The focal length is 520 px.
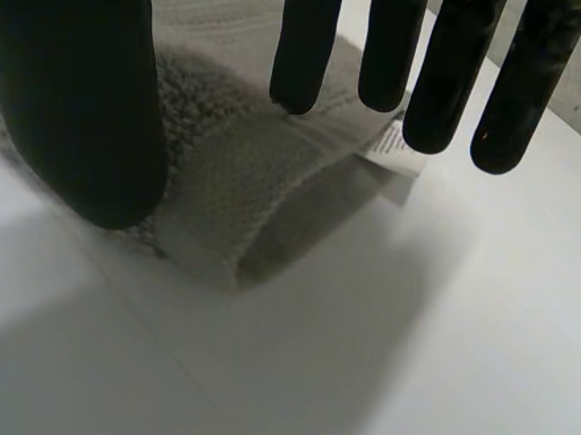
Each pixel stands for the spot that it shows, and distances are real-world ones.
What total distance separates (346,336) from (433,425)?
5.6 cm

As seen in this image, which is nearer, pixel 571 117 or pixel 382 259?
pixel 382 259

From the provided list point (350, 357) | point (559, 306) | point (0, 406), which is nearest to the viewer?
point (0, 406)

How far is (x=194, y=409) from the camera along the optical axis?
0.656ft

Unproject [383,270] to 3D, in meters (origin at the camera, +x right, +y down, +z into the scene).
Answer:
(0.051, 0.029, 0.284)

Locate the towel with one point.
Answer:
[234, 173]

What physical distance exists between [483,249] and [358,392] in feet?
0.494

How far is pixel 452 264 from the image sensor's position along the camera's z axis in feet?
1.023

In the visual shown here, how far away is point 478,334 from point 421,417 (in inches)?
2.77

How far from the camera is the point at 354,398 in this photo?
0.756 feet

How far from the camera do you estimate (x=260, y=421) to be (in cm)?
20.8

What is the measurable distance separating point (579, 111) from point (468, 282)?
332mm

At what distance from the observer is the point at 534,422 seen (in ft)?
0.868

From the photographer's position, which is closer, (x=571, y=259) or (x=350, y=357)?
(x=350, y=357)

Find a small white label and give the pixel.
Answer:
(395, 152)

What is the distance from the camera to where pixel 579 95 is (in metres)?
0.522

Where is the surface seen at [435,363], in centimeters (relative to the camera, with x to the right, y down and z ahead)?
(7.3, 7.3, 26.1)

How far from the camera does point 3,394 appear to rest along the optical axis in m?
0.179

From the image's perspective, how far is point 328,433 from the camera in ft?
0.709
